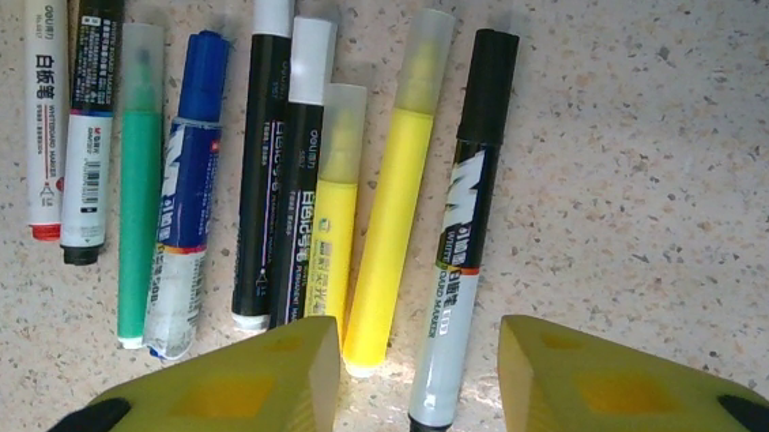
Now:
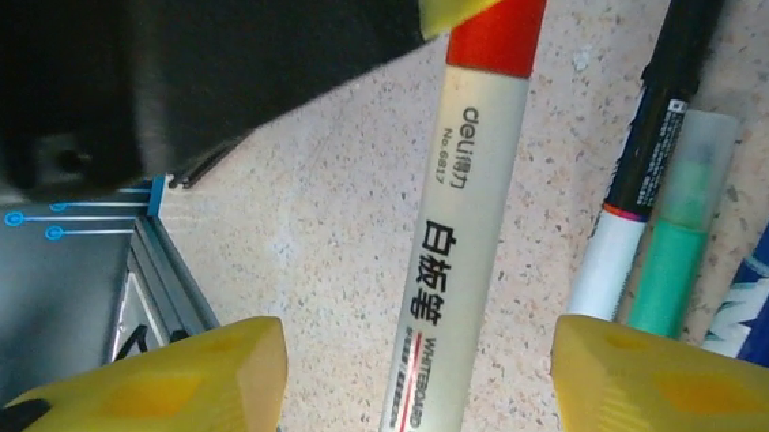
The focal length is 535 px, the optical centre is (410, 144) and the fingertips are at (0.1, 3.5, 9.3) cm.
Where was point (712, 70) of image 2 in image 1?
out of view
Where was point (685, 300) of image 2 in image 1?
[155, 162]
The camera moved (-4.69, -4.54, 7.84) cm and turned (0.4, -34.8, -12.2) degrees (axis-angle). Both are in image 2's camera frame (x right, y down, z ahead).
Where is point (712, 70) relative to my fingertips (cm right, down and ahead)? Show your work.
Match in image 1: out of view, so can't triangulate
Depth by eye ~ 16.9 cm
Right of the camera ~ 9.7 cm
Down from the camera ~ -2.4 cm
From the fingertips = (right, down, depth) - fingertips = (9.7, -2.4, 16.9) - (0.1, 3.5, 9.3) = (9.6, -5.9, 7.6) cm
Between the fingers? no
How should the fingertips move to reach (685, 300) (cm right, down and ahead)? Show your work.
Match in image 1: (155, 162)
Lens distortion: small
With the camera's turn undone = (155, 162) rotated by (-0.4, 34.8, 12.2) degrees = (497, 148)
Parallax in x = 497 - 685 = -188 px
Pixels from centre = 497 - 410 = 87 px
Depth = (focal length * move right - pixels from centre * move ahead) / parallax = (535 * (-4.69) - 87 * 7.84) / (-188) = (-2509.15 - 682.08) / (-188) = -3191.23 / (-188) = 17.0 cm
Right of the camera = (x - centre x) * depth / focal length = (685 - 410) * 17.0 / 535 = 8.7 cm
Down from the camera = (y - centre y) * depth / focal length = (300 - 144) * 17.0 / 535 = 5.0 cm
From the fingertips = (right, down, depth) - fingertips = (8.7, 5.0, 17.0) - (0.1, 3.5, 9.3) = (8.6, 1.5, 7.7) cm
Between the fingers? no
